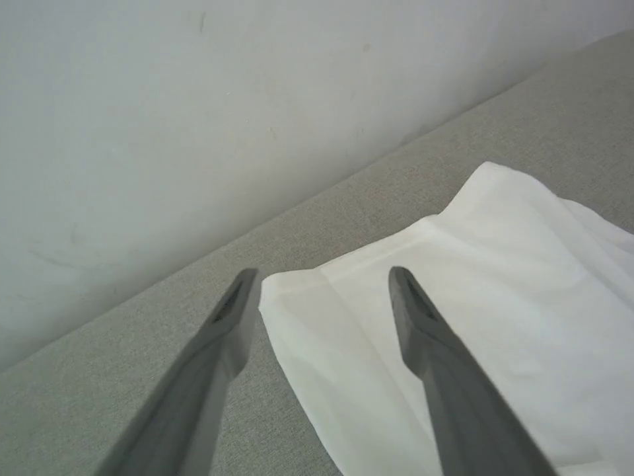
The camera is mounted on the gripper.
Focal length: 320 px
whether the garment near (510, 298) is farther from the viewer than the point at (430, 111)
No
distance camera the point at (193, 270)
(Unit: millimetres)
About 301 millimetres.
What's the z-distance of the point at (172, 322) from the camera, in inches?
About 10.6 inches from the camera.
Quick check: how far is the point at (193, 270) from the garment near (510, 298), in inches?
Looks like 10.6 inches.
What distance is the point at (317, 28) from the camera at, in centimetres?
Looks like 33.2 centimetres.
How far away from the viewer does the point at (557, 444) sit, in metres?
Estimated at 0.179 metres.
